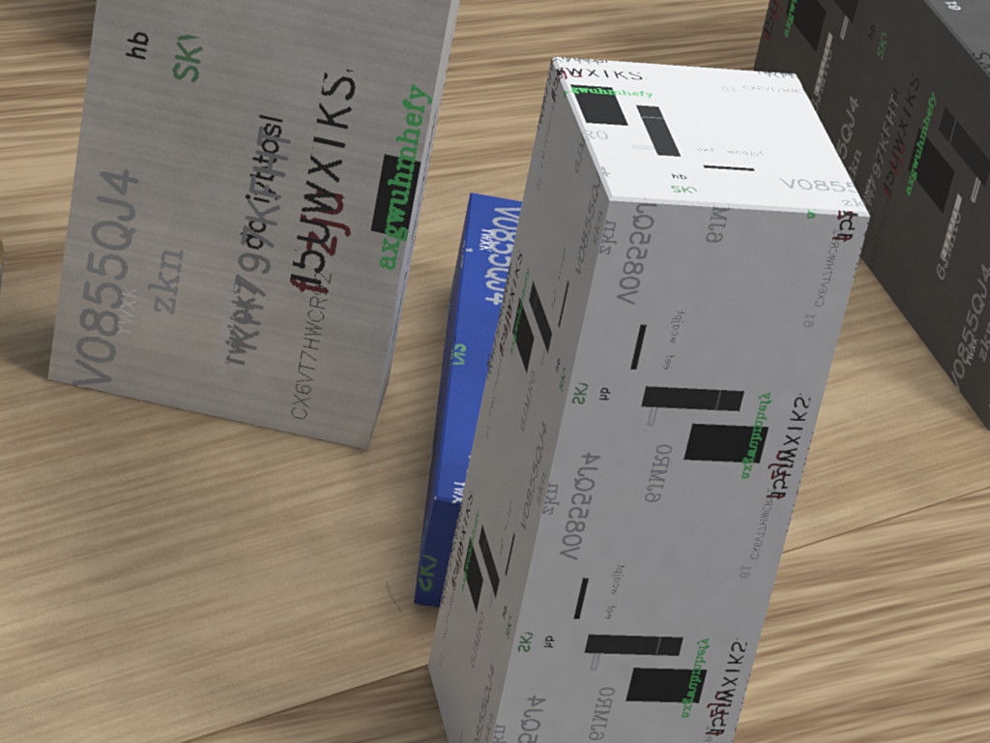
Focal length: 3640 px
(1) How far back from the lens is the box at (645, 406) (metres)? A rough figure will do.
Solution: 0.88
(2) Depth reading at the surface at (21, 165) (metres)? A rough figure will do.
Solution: 1.20
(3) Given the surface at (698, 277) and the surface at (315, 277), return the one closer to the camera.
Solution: surface at (698, 277)
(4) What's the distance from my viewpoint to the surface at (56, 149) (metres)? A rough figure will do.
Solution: 1.21
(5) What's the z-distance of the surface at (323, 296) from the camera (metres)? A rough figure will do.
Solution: 1.06
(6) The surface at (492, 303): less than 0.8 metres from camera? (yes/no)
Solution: No.
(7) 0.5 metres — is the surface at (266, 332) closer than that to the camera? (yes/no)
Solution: No.
